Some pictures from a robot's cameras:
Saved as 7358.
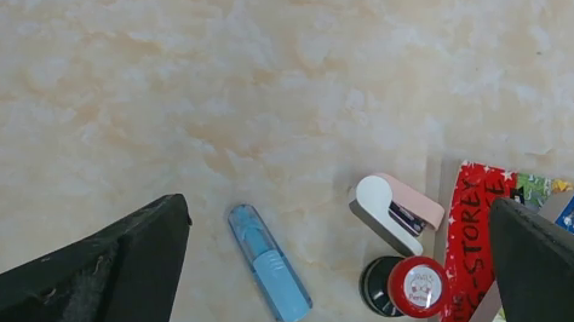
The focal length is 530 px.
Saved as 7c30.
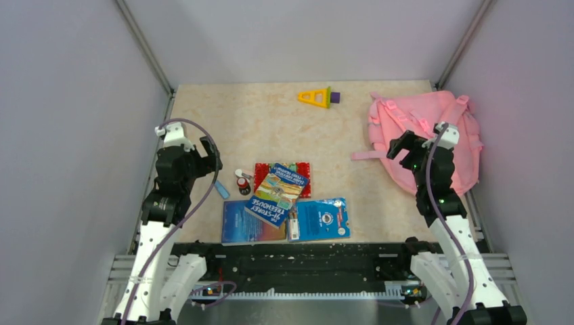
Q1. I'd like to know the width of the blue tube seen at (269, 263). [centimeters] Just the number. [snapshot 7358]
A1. 2.5

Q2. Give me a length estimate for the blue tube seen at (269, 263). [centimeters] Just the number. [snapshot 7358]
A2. 8.6

